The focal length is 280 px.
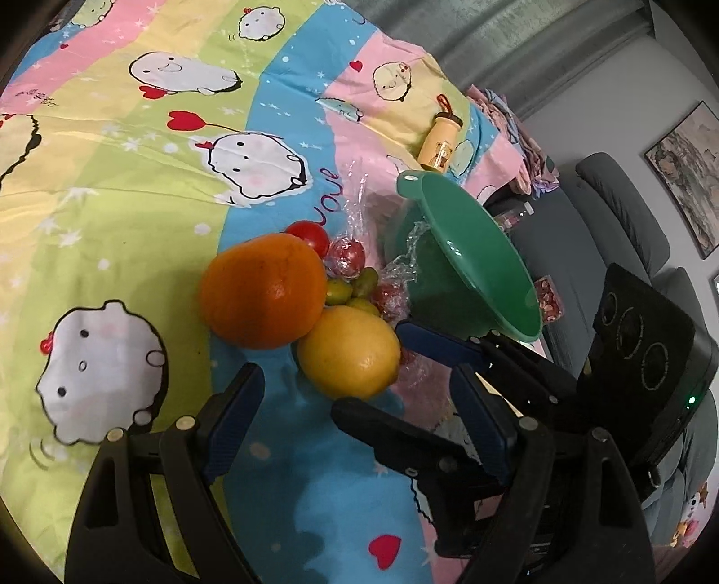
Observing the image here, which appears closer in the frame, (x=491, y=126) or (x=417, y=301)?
(x=417, y=301)

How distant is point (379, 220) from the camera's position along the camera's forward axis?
29.9 cm

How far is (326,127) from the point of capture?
34.3 cm

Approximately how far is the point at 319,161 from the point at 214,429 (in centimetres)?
28.7

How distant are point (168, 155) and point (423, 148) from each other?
0.51 meters

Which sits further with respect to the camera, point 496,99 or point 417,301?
point 496,99

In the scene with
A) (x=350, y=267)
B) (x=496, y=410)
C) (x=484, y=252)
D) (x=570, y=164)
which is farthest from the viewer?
(x=570, y=164)

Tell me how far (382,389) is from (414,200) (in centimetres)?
14.8

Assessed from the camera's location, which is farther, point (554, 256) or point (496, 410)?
point (554, 256)

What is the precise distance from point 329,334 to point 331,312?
14 mm

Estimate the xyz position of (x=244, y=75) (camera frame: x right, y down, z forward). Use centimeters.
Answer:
(-17.5, -33.0, 29.2)

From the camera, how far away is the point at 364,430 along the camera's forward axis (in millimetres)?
95

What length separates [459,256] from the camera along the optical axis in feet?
1.17

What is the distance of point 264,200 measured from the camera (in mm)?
202

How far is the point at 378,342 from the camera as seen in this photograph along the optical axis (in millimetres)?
139

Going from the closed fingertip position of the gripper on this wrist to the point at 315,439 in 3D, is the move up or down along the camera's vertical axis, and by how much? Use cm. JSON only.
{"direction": "down", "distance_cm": 4.4}

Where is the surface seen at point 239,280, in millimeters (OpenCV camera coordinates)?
(-51, -5, 108)

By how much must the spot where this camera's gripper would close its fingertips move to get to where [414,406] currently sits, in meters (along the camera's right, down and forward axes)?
(0.039, 0.047, 0.055)

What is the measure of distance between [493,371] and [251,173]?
0.23 metres

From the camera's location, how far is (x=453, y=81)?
872 mm

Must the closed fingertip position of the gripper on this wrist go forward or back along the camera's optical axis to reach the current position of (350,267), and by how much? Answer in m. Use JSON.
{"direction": "forward", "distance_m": 0.068}

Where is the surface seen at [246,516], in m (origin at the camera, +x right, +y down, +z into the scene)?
(-0.053, 0.104, 0.088)

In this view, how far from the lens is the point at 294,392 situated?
0.471ft

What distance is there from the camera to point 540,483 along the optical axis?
0.04m

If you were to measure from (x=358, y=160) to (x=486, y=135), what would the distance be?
514mm

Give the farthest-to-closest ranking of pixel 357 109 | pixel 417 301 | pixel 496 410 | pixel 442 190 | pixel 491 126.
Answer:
pixel 491 126, pixel 357 109, pixel 442 190, pixel 417 301, pixel 496 410

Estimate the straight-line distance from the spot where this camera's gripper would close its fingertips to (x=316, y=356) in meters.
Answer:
0.02
